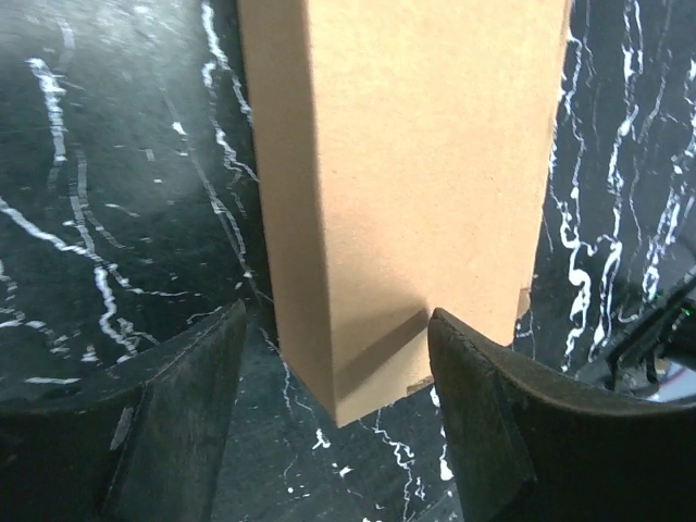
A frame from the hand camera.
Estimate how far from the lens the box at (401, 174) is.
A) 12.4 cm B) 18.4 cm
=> A
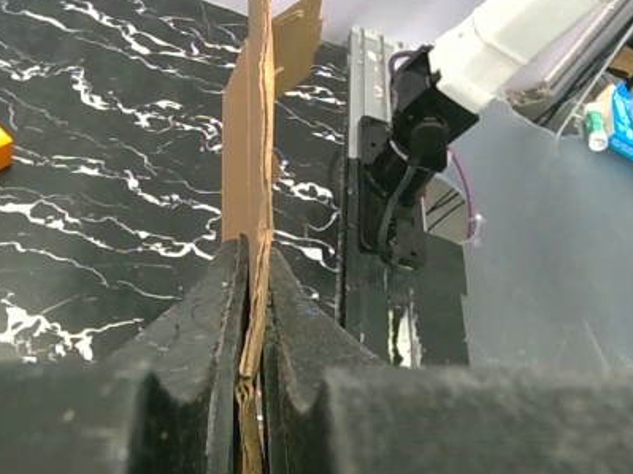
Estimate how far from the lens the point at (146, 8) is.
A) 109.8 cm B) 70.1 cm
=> B
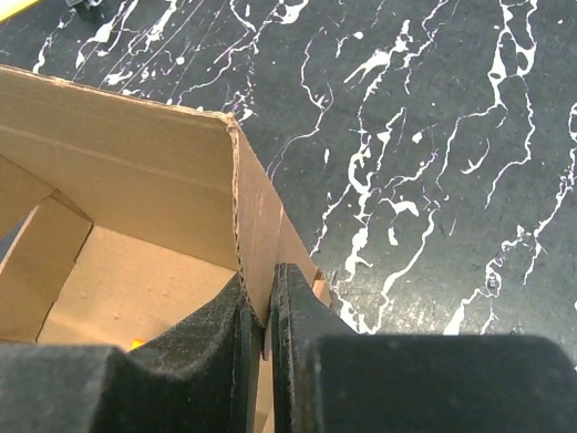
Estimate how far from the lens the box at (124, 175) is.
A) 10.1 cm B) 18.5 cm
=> B
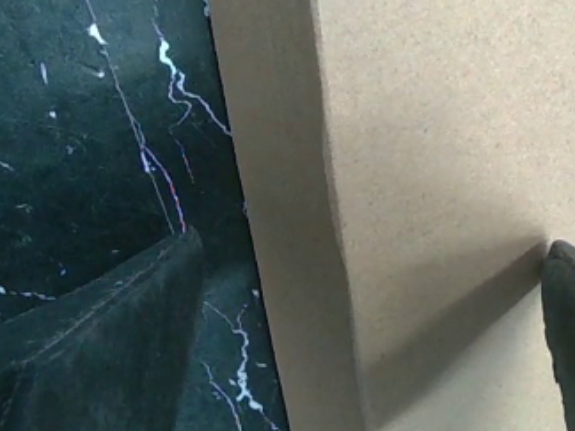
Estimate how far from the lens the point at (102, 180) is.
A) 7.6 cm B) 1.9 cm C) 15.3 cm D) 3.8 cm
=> C
